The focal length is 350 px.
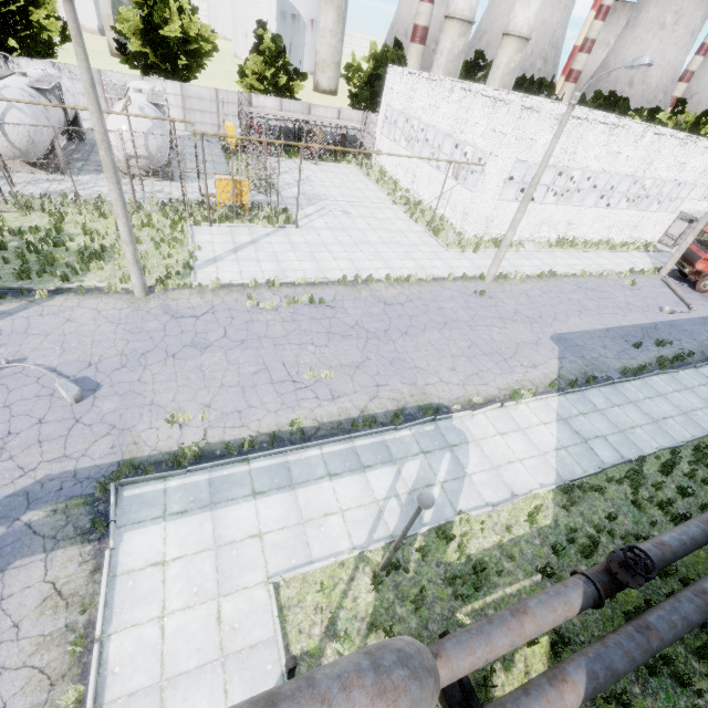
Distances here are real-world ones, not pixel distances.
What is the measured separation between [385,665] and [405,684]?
7.3 inches

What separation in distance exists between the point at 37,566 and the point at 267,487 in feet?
15.3

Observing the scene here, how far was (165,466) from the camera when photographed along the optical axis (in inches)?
353

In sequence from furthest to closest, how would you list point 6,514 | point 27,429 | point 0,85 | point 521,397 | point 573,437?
point 0,85
point 521,397
point 573,437
point 27,429
point 6,514

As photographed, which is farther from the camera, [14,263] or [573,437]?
[14,263]

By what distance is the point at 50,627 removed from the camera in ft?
21.2

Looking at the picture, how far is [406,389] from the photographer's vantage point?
41.5 feet

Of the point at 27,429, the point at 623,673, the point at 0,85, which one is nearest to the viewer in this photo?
the point at 623,673

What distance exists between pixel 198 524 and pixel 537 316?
1757 cm

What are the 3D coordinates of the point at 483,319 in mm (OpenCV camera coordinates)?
(6334, -1698, 17250)

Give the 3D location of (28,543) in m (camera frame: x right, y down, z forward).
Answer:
(-6.76, 3.94, 7.35)

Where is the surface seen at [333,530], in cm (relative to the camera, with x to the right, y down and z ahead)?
(-50, 429, 861)

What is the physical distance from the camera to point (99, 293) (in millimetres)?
13664

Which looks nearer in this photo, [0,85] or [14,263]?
[14,263]

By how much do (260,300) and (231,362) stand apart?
397 centimetres

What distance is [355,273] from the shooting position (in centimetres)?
1839

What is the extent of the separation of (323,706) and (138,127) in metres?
25.7

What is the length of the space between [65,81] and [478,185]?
2905 cm

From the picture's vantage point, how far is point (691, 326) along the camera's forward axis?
20.7 meters

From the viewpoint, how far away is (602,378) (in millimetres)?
15258

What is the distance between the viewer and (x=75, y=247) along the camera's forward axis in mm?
15742

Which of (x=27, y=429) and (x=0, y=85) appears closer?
(x=27, y=429)

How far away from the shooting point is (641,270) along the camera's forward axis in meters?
25.8
